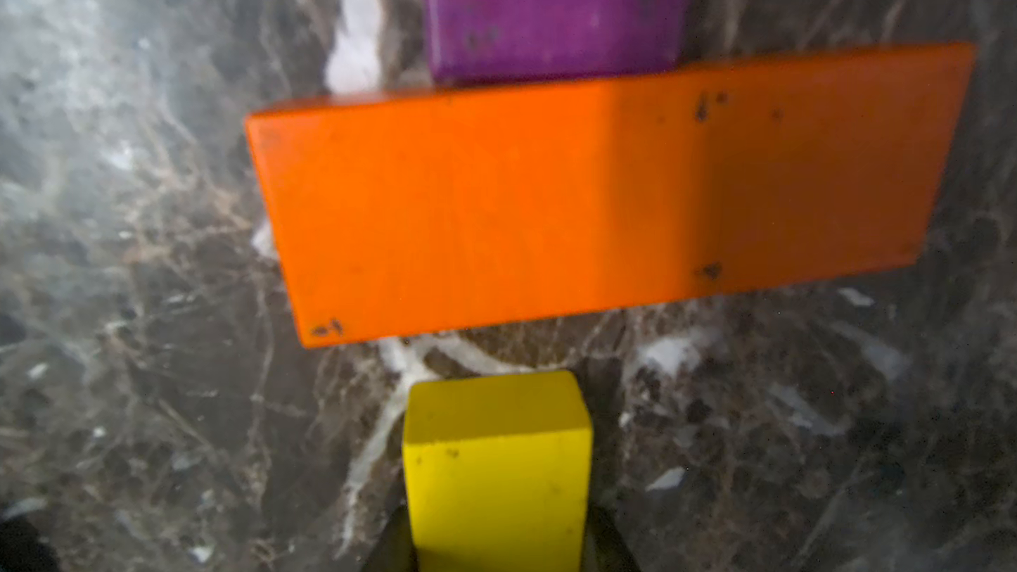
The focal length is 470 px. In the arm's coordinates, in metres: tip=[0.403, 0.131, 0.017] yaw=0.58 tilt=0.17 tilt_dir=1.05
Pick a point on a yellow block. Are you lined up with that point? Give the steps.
Yellow block: pixel (500, 433)
Spot straight below the gripper: (494, 528)
Error right in the picture ~ -0.001 m
Error up in the picture ~ 0.032 m
Picture right, in the arm's axes = (cos(yaw), sin(yaw)) = (cos(0.58), sin(0.58)) = (0.836, 0.548)
Picture up, in the arm's axes = (-sin(yaw), cos(yaw)) = (-0.548, 0.836)
Move = error right * picture right + error up * picture up = -0.001 * (0.836, 0.548) + 0.032 * (-0.548, 0.836) = (-0.018, 0.026) m
Target = tip + move = (0.403, 0.131) + (-0.018, 0.026) = (0.385, 0.157) m
Distance to move = sqrt((-0.018)**2 + 0.026**2) = 0.032 m
Lined up (within 0.02 m)? 0.032 >= 0.02, so no
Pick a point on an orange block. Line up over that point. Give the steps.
Orange block: pixel (472, 207)
Spot straight below the gripper: (494, 528)
Error right in the picture ~ -0.005 m
Error up in the picture ~ 0.067 m
Picture right, in the arm's axes = (cos(yaw), sin(yaw)) = (cos(0.58), sin(0.58)) = (0.836, 0.548)
Picture up, in the arm's axes = (-sin(yaw), cos(yaw)) = (-0.548, 0.836)
Move = error right * picture right + error up * picture up = -0.005 * (0.836, 0.548) + 0.067 * (-0.548, 0.836) = (-0.041, 0.053) m
Target = tip + move = (0.403, 0.131) + (-0.041, 0.053) = (0.362, 0.184) m
Distance to move = sqrt((-0.041)**2 + 0.053**2) = 0.067 m
Already lined up (within 0.02 m)? 0.067 >= 0.02, so no
